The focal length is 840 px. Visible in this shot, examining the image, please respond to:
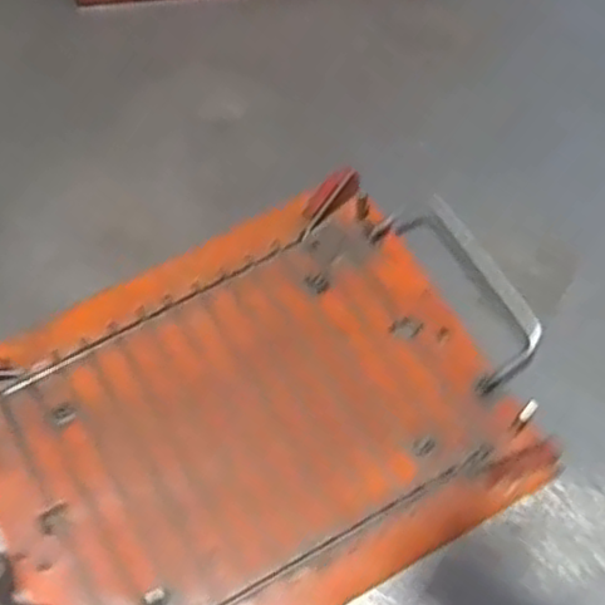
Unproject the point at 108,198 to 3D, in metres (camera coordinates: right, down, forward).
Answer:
(-0.136, -0.072, 0.589)

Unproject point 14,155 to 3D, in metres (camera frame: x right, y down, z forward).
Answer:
(-0.206, -0.104, 0.601)

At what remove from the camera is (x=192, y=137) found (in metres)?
0.618

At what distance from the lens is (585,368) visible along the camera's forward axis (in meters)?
0.542

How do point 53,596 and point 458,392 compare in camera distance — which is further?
point 458,392

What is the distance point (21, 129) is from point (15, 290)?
0.131 m

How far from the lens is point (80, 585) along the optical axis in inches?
18.28

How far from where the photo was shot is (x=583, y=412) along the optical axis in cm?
52.7

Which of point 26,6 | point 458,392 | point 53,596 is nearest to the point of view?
point 53,596

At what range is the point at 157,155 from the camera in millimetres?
608

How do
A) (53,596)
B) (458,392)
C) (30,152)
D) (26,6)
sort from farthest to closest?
1. (26,6)
2. (30,152)
3. (458,392)
4. (53,596)

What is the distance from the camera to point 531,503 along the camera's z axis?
0.497 m

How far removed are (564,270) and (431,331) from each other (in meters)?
0.105

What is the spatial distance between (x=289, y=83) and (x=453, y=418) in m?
0.293

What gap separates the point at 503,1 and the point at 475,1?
2.4 centimetres

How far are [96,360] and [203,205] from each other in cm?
14.5

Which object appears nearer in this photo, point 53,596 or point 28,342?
point 53,596

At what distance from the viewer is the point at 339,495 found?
48.7cm

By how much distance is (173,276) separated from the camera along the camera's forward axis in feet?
1.804

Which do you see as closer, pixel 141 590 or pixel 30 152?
pixel 141 590

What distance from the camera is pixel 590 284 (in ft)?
1.890

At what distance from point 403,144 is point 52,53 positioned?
0.278 metres

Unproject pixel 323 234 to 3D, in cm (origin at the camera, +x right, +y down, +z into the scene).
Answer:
(1.4, -4.5, 56.3)
